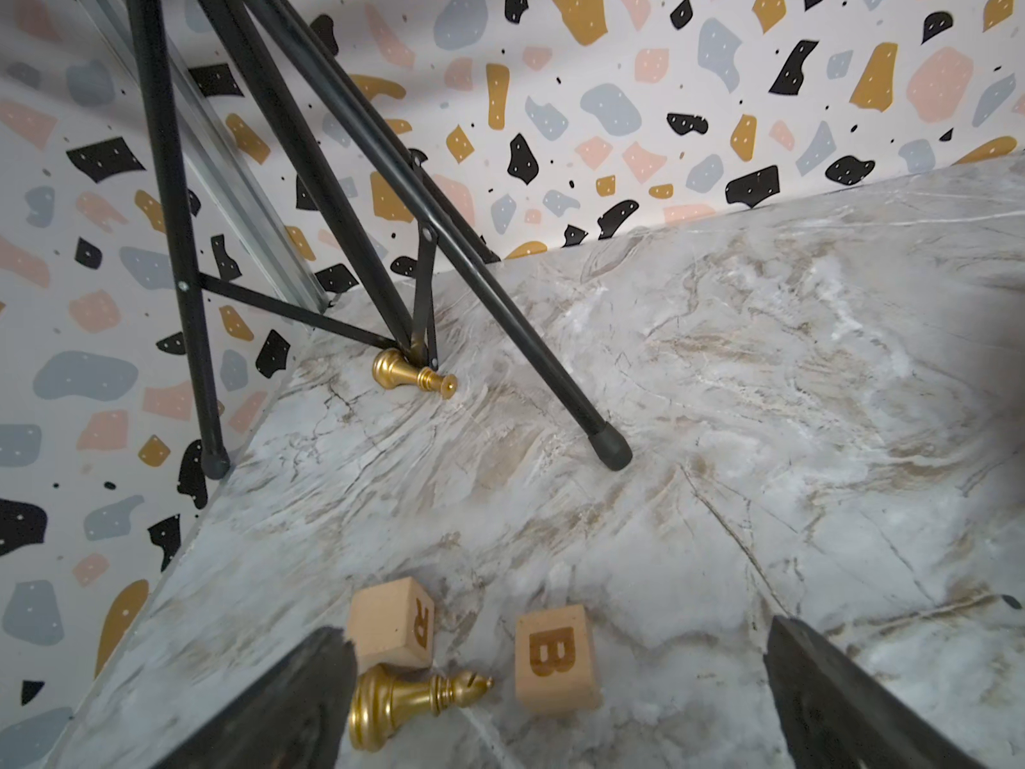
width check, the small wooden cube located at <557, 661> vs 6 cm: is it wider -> No
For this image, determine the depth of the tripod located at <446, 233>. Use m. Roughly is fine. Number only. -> 0.21
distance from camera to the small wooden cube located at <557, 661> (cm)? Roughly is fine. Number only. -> 17
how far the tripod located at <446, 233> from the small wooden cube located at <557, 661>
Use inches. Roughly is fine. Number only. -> 7
